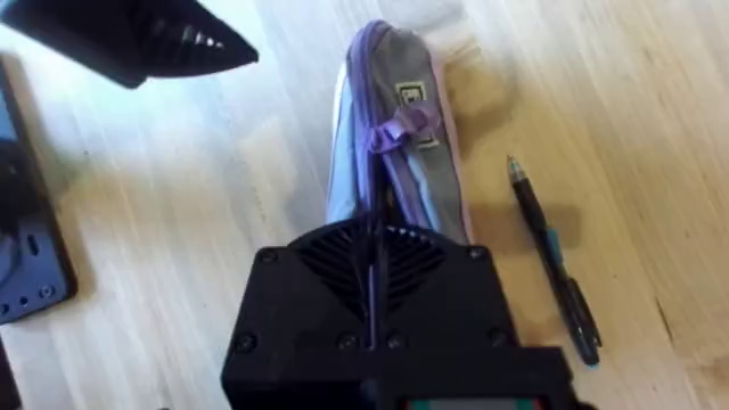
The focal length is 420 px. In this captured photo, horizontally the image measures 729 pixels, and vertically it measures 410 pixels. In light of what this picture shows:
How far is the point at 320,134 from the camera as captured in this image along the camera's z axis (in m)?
0.300

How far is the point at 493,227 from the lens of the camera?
288 mm

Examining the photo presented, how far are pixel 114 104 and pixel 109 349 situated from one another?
0.598 feet

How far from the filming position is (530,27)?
292mm

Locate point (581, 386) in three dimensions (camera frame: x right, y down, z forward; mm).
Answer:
(142, 126, 279)

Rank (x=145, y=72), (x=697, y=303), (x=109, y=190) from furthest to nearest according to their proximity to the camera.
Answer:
1. (x=109, y=190)
2. (x=697, y=303)
3. (x=145, y=72)

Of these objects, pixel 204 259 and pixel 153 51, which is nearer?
pixel 153 51

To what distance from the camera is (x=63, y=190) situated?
1.031 feet

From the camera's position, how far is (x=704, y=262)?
277mm

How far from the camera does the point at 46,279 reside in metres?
0.301

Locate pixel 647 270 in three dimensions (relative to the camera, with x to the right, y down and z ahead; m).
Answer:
(0.187, 0.048, 0.279)

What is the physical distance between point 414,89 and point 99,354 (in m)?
0.294

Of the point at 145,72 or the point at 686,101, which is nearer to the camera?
the point at 145,72

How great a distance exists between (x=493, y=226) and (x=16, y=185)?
0.341 m

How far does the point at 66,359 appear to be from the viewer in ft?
1.010

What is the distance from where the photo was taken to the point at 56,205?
1.030 feet

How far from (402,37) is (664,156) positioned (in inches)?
7.71

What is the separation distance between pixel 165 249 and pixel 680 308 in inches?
14.16

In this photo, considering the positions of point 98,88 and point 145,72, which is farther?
point 98,88

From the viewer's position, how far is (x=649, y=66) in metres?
0.284

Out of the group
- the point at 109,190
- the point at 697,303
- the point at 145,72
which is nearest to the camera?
the point at 145,72

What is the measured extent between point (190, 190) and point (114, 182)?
0.197ft

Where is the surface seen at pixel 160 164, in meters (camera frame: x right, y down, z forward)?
(-0.155, -0.026, 0.309)
